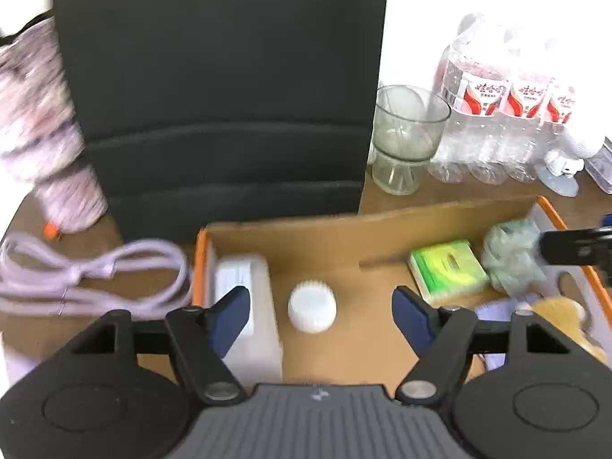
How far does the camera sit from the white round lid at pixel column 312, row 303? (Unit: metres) 0.269 m.
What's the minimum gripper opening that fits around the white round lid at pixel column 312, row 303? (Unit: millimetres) 39 mm.
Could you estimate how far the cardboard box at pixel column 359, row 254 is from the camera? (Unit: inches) 11.9 in.
